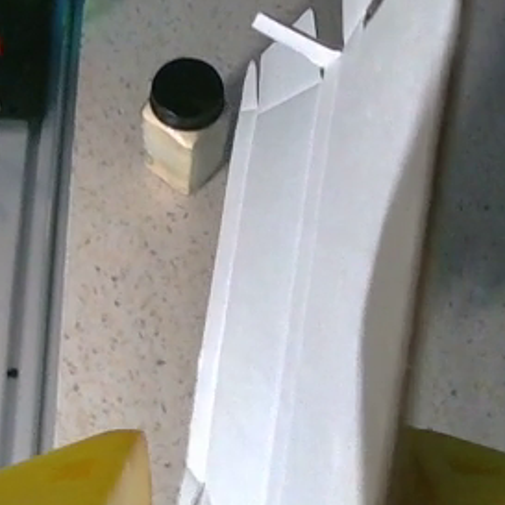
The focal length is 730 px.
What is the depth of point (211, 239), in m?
0.49
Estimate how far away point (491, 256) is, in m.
0.51
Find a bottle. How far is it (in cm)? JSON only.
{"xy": [184, 113], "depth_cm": 41.1}
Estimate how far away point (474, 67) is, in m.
0.57
